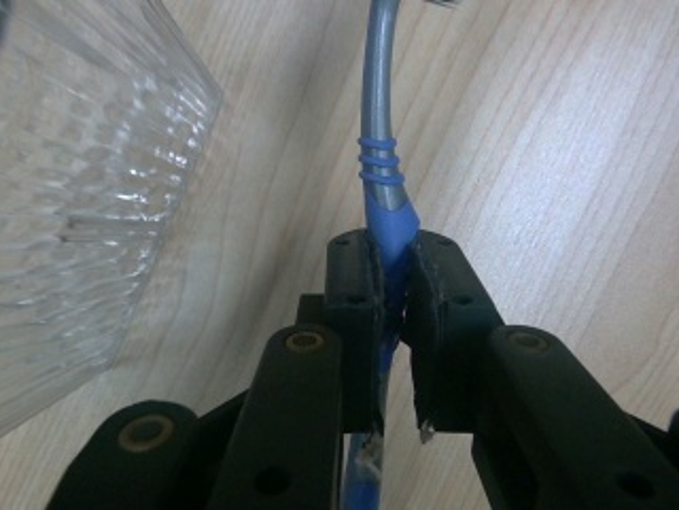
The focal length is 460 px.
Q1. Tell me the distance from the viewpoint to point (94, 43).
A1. 74 millimeters

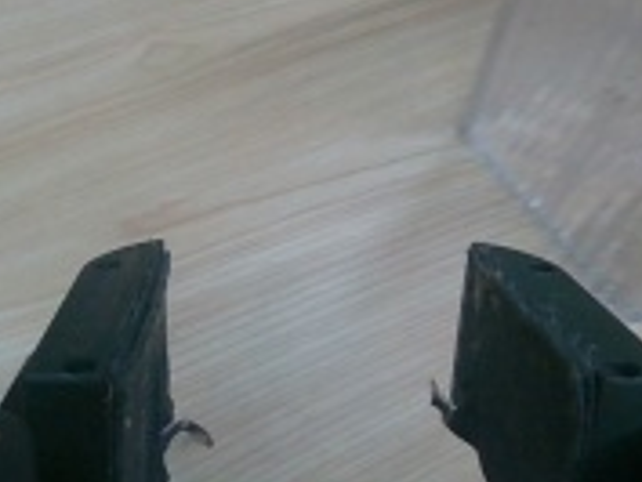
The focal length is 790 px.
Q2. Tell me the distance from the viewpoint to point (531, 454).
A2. 86 millimeters

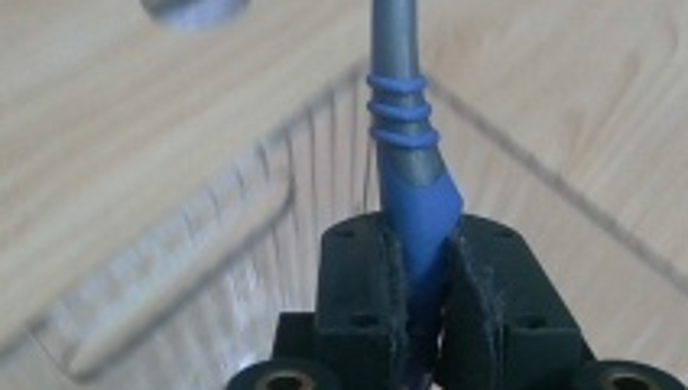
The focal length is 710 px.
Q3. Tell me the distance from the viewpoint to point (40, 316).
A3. 228 millimeters

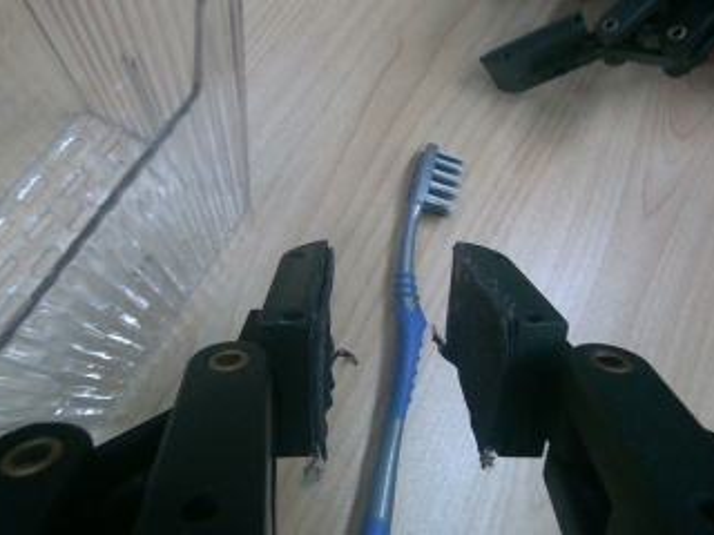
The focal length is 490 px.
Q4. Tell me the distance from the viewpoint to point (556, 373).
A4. 76 millimeters

